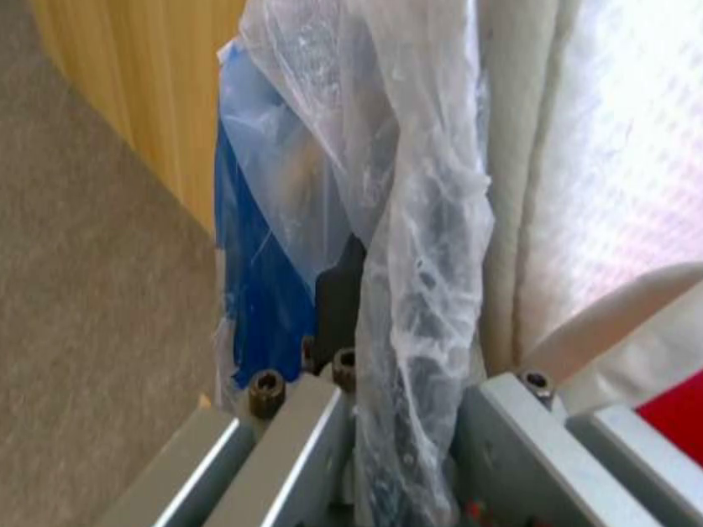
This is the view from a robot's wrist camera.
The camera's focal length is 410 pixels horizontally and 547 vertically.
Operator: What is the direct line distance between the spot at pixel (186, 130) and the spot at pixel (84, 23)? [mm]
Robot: 166 millimeters
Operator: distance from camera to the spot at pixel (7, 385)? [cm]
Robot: 38.0 centimeters
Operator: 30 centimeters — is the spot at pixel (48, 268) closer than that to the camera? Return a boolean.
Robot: False
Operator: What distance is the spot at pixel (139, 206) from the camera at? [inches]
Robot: 19.6 inches
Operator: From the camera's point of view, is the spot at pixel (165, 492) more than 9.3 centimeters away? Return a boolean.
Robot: False
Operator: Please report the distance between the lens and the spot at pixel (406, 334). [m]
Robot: 0.095 meters
